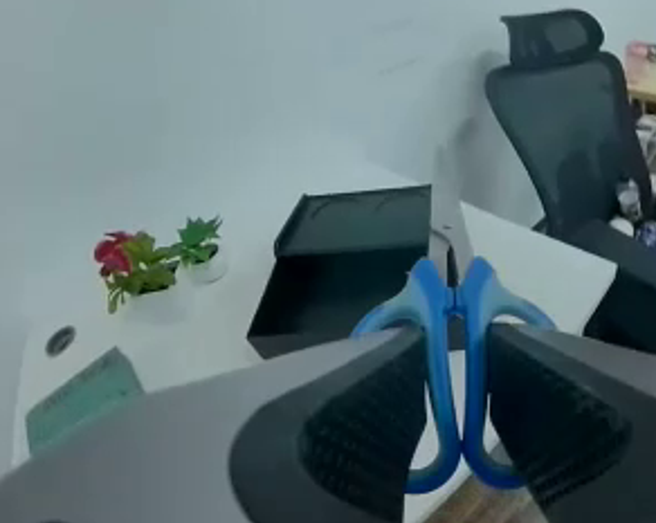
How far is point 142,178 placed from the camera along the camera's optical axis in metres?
0.589

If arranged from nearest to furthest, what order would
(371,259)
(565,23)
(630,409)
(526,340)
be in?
(630,409), (526,340), (371,259), (565,23)

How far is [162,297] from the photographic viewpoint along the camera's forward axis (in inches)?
21.58

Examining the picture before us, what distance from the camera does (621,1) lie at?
1.030 meters

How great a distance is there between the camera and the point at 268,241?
0.651 meters

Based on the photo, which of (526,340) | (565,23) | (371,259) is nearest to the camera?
(526,340)

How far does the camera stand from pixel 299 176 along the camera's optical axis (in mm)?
731

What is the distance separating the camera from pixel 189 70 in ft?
1.748

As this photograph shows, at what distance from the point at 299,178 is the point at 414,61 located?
0.402 metres

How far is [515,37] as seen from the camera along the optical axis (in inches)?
24.35

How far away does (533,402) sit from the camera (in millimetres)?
85

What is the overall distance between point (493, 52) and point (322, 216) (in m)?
0.801

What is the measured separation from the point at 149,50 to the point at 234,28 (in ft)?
0.486

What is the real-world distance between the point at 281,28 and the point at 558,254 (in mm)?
619

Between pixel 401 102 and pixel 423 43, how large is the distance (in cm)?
16.4

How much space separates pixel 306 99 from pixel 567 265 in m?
0.570

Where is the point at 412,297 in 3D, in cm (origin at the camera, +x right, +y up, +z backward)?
(3.0, -1.4, -12.6)

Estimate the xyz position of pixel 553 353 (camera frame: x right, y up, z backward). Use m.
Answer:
(0.057, -0.028, -0.079)

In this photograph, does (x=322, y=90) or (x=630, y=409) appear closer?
(x=630, y=409)

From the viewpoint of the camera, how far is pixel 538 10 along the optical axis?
80.5cm

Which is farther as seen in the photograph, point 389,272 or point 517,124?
point 517,124

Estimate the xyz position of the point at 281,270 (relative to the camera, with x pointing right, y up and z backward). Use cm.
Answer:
(-6.2, -1.2, -48.8)

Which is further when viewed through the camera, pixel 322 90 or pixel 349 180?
pixel 349 180
